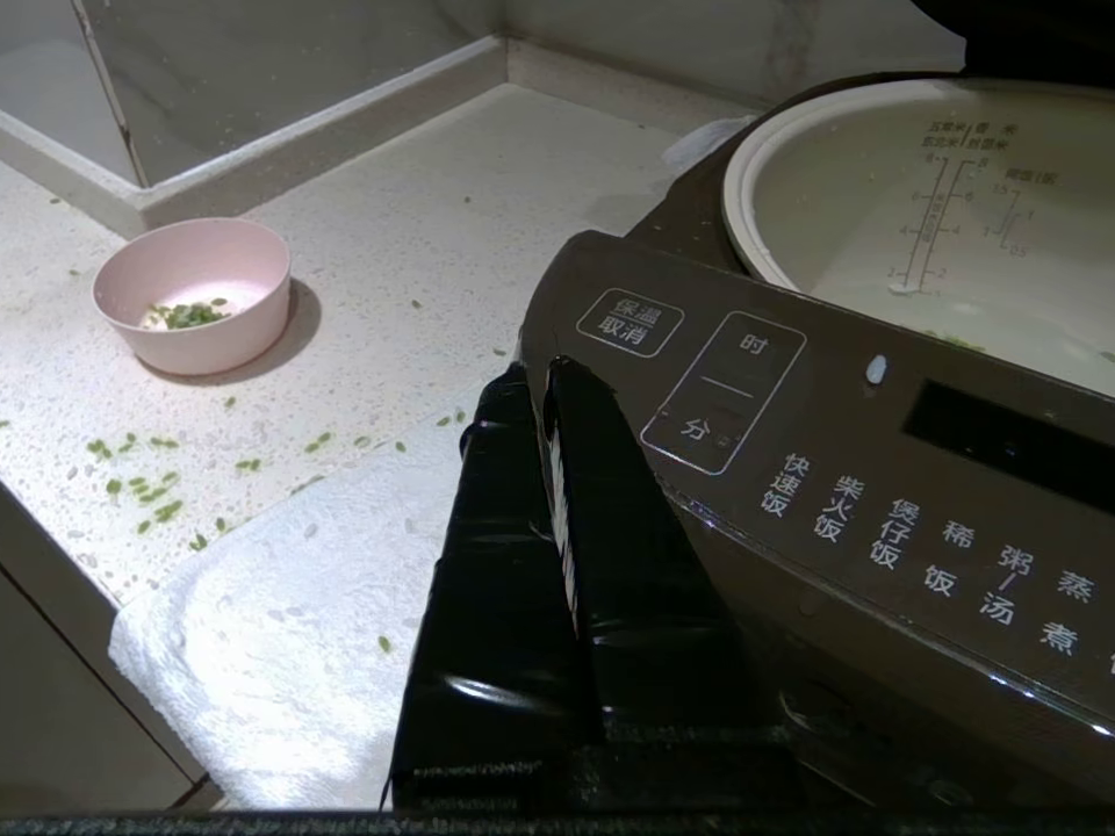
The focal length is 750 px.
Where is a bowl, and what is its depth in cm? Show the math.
Position in the image: (196, 292)
Edge pixels: (96, 307), (291, 289)
Apparent size = sqrt((291 - 96)^2 + (307 - 289)^2) = 196 px
Physical size: about 11.9 cm
Depth = focal length * physical size / apparent size = 750 * 11.9 / 196 = 45.5 cm
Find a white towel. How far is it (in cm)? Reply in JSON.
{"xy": [290, 628], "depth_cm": 33.0}
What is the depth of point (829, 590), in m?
0.130
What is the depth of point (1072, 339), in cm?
35.6
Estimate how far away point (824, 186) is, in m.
0.332
